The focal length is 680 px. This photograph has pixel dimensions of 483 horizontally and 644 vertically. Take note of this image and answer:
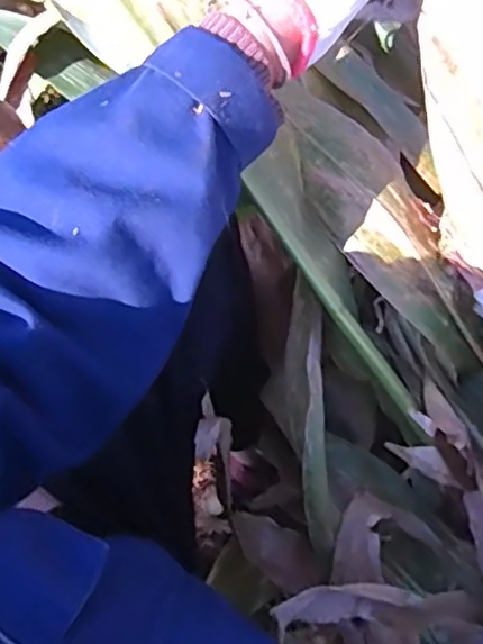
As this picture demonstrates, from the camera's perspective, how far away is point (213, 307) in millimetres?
474

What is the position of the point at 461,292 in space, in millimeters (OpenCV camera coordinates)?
(150, -22, 473)

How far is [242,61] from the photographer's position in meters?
0.329

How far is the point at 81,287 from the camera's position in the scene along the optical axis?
328 mm

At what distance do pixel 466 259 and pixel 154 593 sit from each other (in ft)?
0.939

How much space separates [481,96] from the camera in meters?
0.385

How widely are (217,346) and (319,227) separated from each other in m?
0.110

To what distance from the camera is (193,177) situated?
12.90 inches

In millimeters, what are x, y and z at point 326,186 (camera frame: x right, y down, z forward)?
(59, -97, 475)

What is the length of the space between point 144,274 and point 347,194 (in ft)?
0.613

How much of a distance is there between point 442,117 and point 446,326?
14.3cm

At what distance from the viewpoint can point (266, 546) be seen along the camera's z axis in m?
0.527

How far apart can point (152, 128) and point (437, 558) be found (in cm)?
36.4

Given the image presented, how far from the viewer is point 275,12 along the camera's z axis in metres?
0.328

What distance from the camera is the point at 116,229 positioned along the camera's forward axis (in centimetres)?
32.0

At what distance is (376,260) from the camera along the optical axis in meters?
0.467

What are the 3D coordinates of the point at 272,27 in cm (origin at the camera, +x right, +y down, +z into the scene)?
(1.5, -14.9, 33.2)

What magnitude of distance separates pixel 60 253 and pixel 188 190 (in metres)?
0.068
